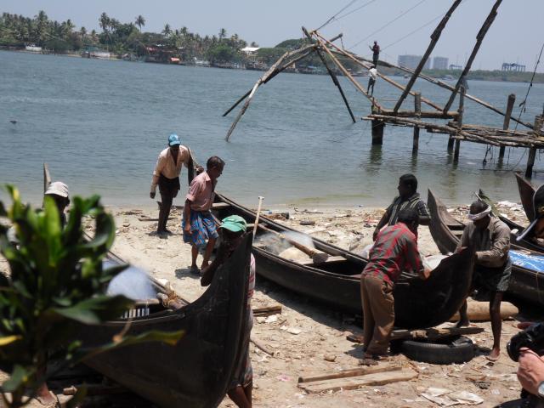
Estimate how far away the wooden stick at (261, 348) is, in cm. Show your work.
Edges: (249, 339), (273, 355)
Actual span: about 25.6 cm
Apparent span = sqrt((273 - 249)^2 + (355 - 339)^2) = 29 px
Focal length: about 700 px
Distance from the camera = focal length * actual span / apparent span = 700 * 25.6 / 29 = 617.9 cm
